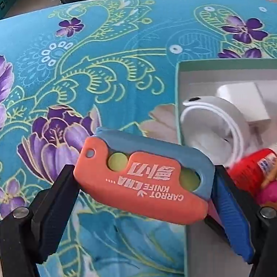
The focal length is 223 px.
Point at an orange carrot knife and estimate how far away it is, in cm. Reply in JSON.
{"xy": [143, 181], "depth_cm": 10.0}
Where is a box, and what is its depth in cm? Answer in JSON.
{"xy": [271, 70], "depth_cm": 21.1}
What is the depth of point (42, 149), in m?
0.202
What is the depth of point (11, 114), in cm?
22.7
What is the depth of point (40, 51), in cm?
27.9
